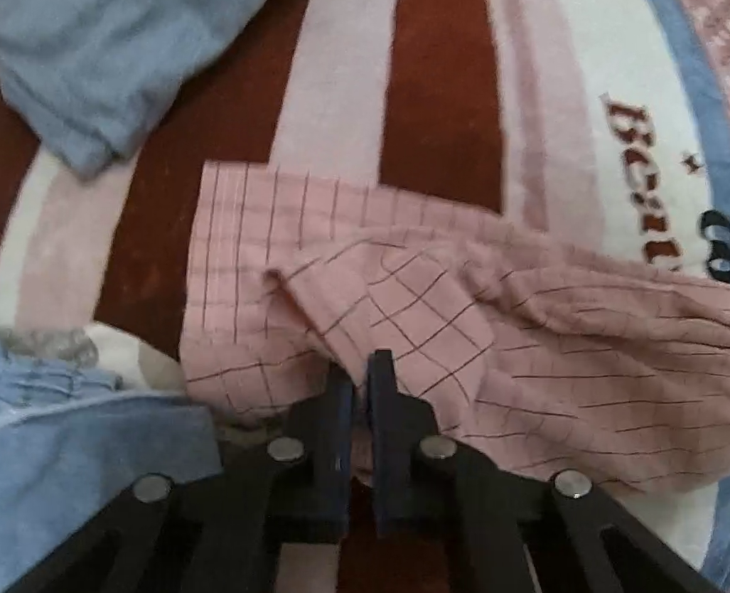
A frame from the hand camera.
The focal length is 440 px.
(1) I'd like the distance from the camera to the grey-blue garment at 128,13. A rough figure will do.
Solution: 170 mm
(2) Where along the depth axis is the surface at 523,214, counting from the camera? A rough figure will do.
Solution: 239 mm
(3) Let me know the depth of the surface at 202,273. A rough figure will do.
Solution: 197 mm
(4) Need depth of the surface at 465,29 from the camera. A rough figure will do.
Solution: 261 mm
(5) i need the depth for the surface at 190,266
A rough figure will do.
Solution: 197 mm
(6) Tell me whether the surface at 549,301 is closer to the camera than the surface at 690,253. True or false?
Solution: True
